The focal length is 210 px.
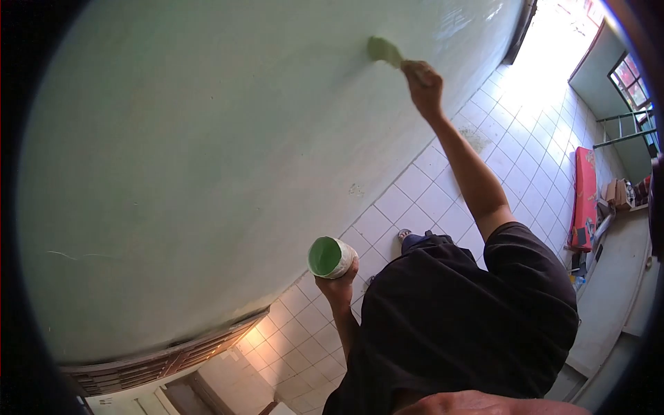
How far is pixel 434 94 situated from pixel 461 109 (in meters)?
1.449

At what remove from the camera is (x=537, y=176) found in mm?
1175

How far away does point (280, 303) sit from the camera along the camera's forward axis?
5.235ft

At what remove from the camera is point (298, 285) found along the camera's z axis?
1.577 m

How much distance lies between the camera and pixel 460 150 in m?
0.366

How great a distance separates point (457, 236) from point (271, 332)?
1.732 meters

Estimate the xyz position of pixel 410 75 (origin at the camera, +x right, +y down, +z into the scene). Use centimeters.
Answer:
(14.1, -27.0, 35.7)

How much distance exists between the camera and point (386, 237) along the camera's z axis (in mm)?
1465

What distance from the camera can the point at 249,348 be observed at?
5.358 ft

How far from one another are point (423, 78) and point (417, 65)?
0.031 metres

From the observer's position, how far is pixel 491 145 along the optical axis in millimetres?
1326

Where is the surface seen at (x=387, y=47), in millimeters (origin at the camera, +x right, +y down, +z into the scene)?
(104, -358, 365)

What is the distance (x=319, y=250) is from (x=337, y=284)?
93 mm

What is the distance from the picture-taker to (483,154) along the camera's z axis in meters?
1.328

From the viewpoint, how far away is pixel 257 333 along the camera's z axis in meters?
1.618

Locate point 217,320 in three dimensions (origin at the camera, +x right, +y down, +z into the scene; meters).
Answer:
(-0.671, 0.614, 0.900)

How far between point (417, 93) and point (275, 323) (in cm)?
186.9

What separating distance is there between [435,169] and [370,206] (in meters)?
0.559
